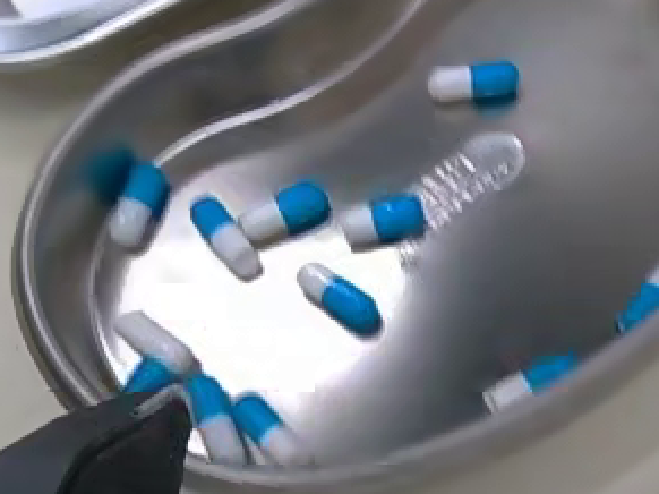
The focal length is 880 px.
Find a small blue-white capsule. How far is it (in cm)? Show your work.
Position in the image: (139, 207)
Opposite edges: (122, 247), (155, 168)
Span in the image = √((155 - 122)² + (247 - 168)²) = 86 px
True span ≈ 2.0 cm
Distance = focal length × true span / span in the image = 880 × 2.0 / 86 = 20.5 cm
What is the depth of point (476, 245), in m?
0.197
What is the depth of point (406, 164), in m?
0.205
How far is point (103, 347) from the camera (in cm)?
18.9
